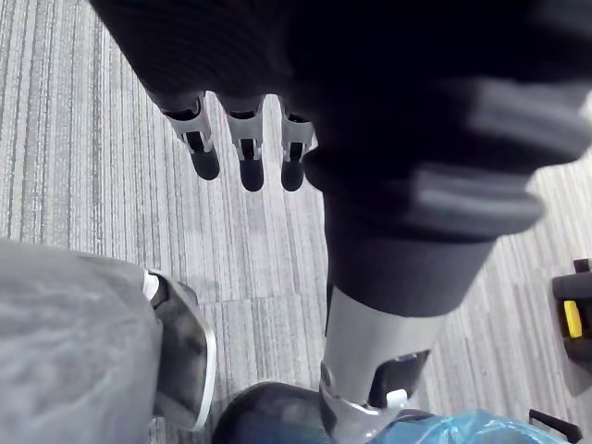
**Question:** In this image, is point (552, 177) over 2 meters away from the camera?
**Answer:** Nope.

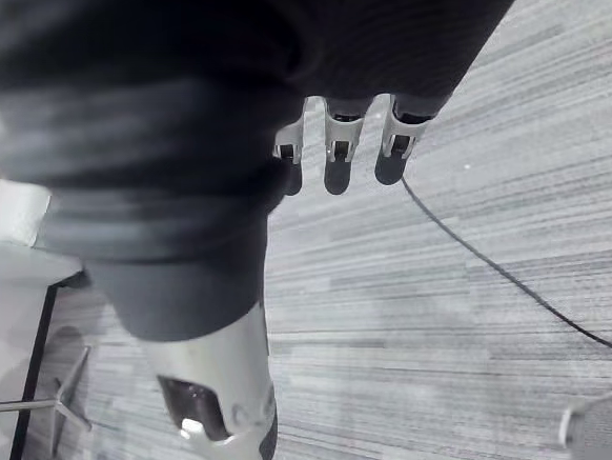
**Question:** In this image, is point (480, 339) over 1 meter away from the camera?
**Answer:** Nope.

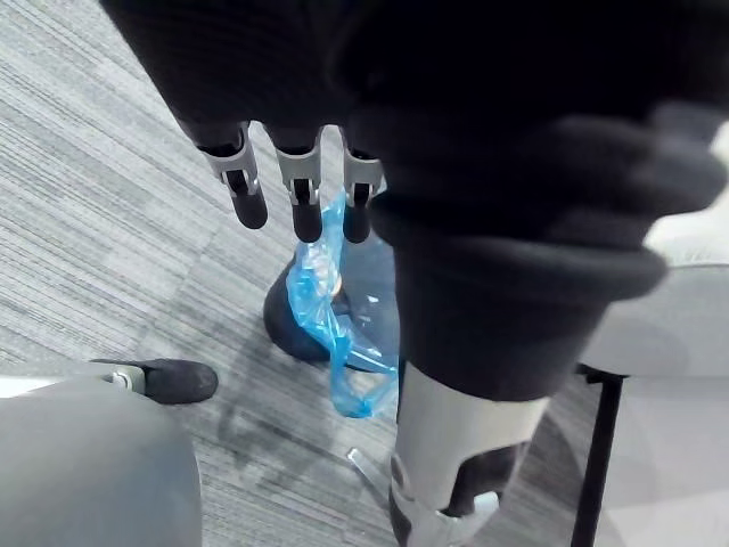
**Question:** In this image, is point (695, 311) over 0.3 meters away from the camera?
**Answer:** Yep.

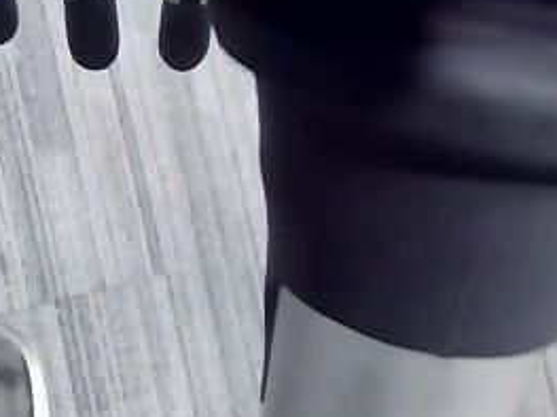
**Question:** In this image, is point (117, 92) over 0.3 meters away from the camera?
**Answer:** Yep.

